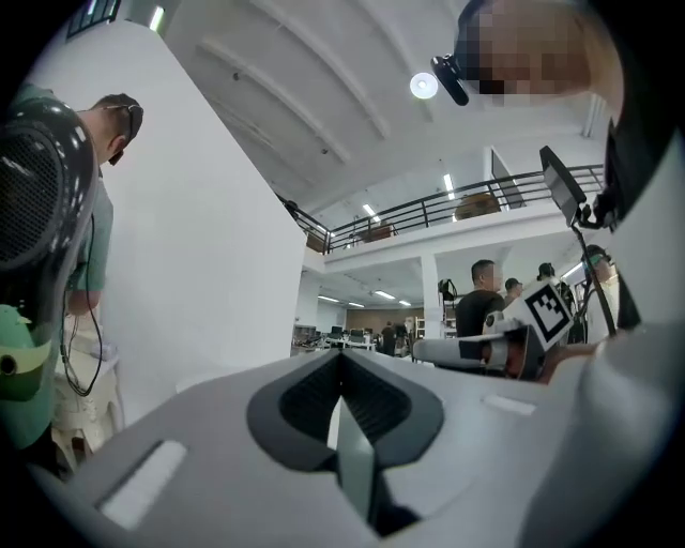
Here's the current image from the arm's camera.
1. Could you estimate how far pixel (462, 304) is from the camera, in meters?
0.992m
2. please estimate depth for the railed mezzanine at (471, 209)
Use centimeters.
261.1cm
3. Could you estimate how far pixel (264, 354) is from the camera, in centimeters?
116.2cm
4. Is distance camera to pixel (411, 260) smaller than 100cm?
no
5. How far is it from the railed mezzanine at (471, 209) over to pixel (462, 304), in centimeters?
283.3cm
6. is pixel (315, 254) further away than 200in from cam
no
